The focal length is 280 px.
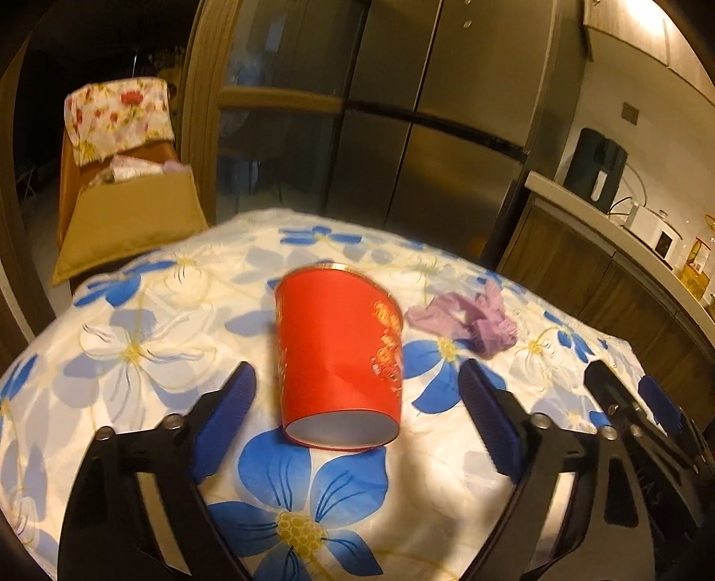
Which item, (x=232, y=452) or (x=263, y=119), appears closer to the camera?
(x=232, y=452)

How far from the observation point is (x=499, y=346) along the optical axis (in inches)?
7.80

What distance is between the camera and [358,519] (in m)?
0.10

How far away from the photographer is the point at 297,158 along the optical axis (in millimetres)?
1027

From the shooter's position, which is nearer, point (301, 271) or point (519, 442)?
point (519, 442)

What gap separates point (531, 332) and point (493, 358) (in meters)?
0.09

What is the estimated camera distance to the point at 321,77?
86.6 centimetres

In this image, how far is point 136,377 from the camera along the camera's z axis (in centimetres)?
11.5

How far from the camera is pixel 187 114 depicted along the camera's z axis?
0.61 meters

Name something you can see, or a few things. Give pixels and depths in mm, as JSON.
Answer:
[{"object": "red paper cup", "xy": [338, 358], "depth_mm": 113}, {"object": "flowered tablecloth", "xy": [134, 349], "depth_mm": 129}]

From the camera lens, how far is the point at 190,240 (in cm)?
29.9

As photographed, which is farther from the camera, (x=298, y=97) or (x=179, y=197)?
(x=298, y=97)

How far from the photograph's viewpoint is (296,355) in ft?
0.39

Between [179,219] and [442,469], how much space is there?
0.67 m

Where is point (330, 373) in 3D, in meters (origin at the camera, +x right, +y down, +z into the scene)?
(-0.010, 0.032, 0.107)

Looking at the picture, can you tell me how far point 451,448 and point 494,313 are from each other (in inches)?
4.85

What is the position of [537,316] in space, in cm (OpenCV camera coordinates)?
(23.0, 3.0, 29.4)

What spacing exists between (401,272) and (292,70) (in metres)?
0.98
